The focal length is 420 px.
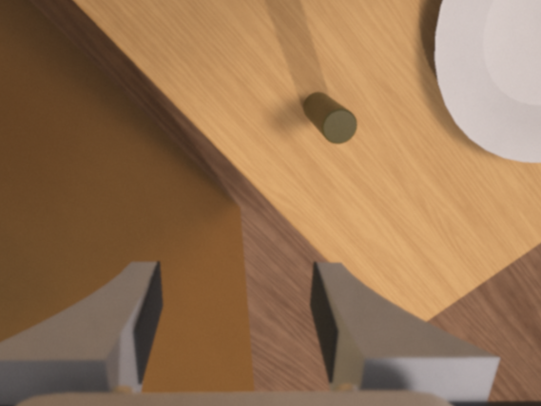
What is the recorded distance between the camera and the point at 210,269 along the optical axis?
75.8cm

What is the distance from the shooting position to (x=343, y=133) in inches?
11.72

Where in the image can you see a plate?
(521,46)

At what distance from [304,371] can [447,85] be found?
1302 millimetres

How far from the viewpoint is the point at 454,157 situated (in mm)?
400

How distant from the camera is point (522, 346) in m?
1.511

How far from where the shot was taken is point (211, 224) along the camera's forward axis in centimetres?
91.5

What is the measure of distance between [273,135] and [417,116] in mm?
131

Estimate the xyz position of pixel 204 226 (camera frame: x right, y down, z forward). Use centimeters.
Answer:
(-13.8, 5.0, 87.5)

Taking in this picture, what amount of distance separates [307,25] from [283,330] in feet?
3.894

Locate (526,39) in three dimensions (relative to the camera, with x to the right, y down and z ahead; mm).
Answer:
(215, -138, 359)

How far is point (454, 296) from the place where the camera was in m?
0.465

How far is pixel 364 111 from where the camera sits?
374 mm

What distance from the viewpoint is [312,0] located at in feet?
1.092

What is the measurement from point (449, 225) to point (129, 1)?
35.8 centimetres

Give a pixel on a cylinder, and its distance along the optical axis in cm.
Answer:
[330,118], 29.2 cm
